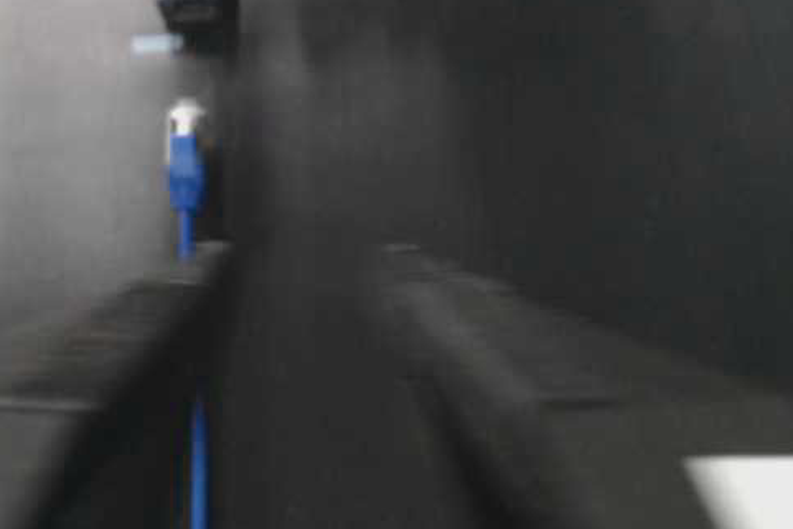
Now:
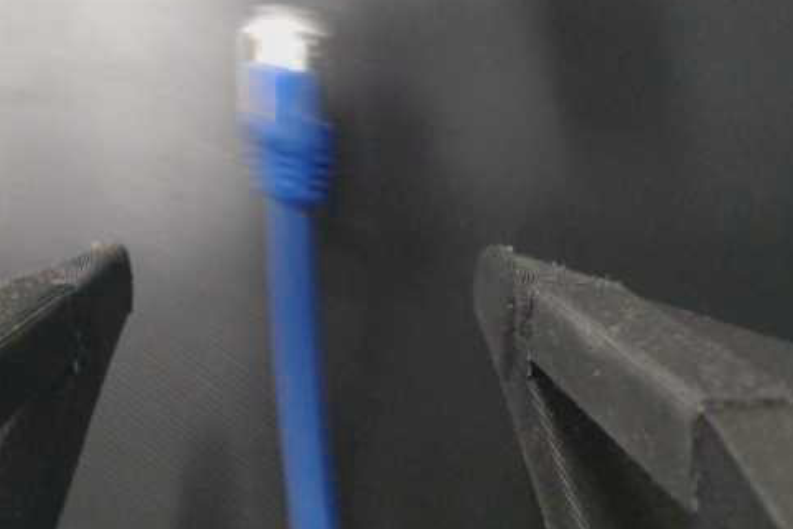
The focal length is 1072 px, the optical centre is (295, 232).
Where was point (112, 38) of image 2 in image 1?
[86, 117]
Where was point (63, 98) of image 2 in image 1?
[56, 153]
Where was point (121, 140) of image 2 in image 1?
[91, 178]
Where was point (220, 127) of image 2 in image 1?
[151, 170]
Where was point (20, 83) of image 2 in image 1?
[30, 144]
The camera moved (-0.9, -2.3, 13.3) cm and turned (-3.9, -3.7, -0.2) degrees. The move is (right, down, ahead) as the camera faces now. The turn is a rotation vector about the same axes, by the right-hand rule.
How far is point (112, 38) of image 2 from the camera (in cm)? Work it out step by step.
Same point in image 1: (86, 117)
Lens distortion: small
Corrected for the turn = (86, 117) rotated by (3.9, 3.7, 0.2) degrees = (156, 43)
Disparity in x = 156 - 112 = 44 px
Pixels from centre = 156 - 295 = -139 px
Depth = (focal length × move right - pixels from centre × move ahead) / disparity = (1072 × (-0.9) - (-139) × 13.3) / 44 = (-964.8 - (-1848.7)) / 44 = 883.9 / 44 = 20.1 cm
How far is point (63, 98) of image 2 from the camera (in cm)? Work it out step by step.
Same point in image 1: (56, 153)
Lens distortion: small
Corrected for the turn = (56, 153) rotated by (3.9, 3.7, 0.2) degrees = (127, 80)
Disparity in x = 127 - 63 = 64 px
Pixels from centre = 127 - 295 = -168 px
Depth = (focal length × move right - pixels from centre × move ahead) / disparity = (1072 × (-0.9) - (-168) × 13.3) / 64 = (-964.8 - (-2234.4)) / 64 = 1269.6 / 64 = 19.8 cm
